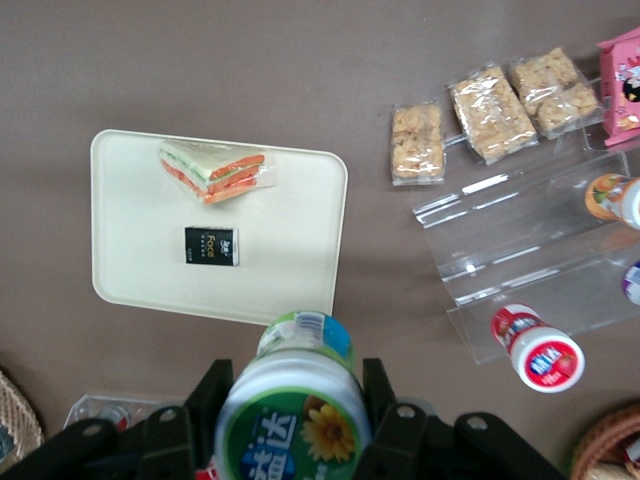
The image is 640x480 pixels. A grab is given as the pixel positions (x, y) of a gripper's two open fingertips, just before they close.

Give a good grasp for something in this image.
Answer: [[214, 219], [215, 268]]

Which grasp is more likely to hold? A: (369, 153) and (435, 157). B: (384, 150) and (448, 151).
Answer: B

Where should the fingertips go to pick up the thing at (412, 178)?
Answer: [[384, 140], [450, 142]]

